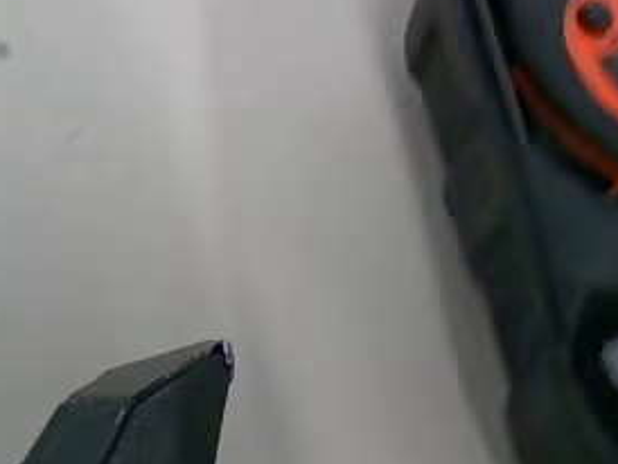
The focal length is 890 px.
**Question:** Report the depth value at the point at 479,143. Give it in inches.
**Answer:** I'd say 6.6 in.

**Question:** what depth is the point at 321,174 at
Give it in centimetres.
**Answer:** About 18.2 cm.

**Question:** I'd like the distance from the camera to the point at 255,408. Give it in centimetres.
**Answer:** 15.0 cm.

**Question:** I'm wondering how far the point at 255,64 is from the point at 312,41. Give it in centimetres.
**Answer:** Around 1.5 cm, point to point.

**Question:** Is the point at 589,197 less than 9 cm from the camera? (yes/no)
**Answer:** No

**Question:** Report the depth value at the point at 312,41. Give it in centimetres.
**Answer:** About 20.1 cm from the camera.

